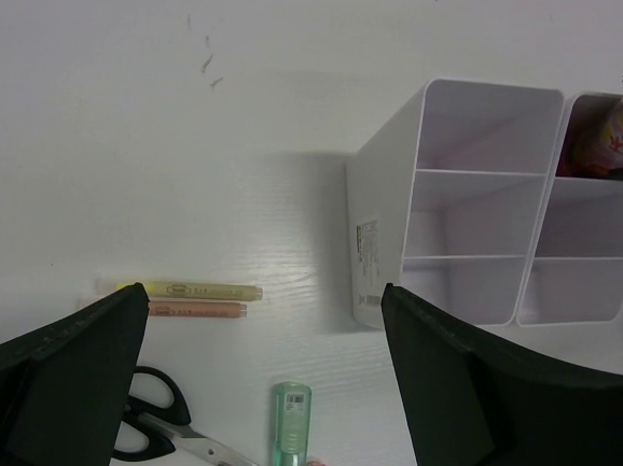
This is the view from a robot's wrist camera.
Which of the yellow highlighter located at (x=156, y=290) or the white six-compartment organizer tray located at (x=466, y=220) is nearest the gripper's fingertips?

The yellow highlighter

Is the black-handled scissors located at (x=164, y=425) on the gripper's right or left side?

Left

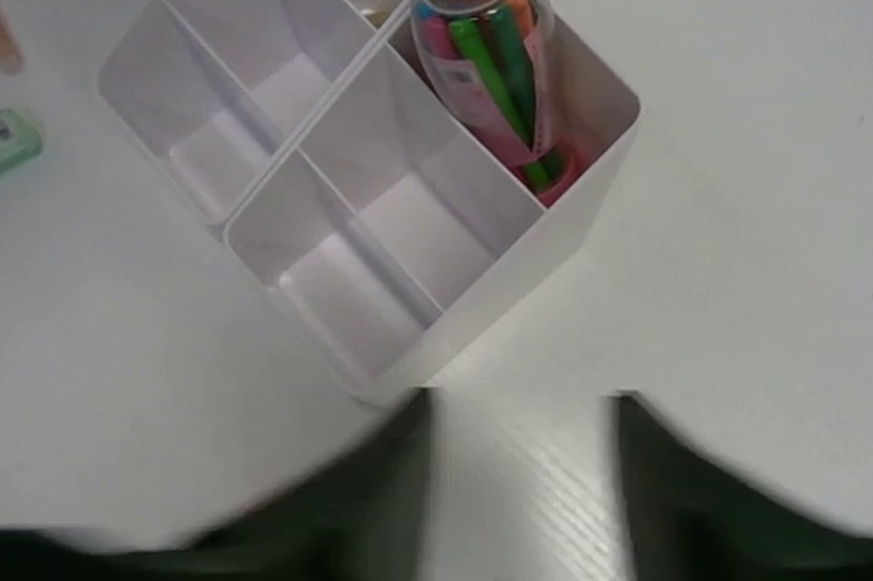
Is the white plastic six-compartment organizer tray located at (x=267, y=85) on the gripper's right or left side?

Left

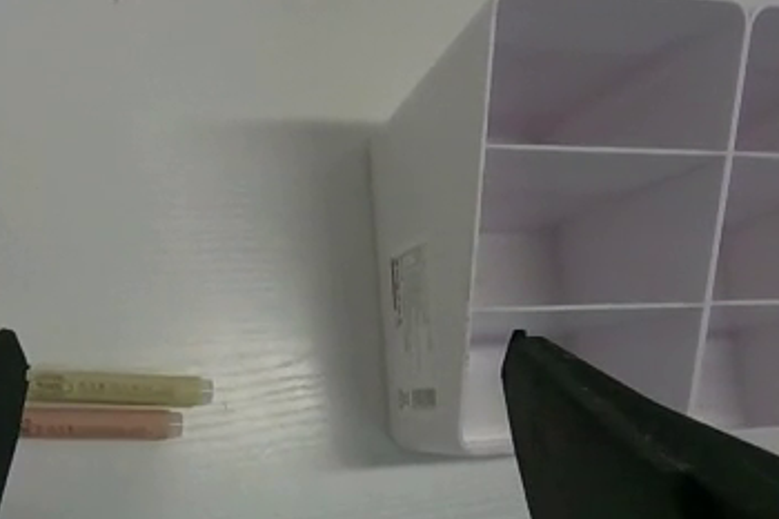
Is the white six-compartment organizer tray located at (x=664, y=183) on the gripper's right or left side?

Right

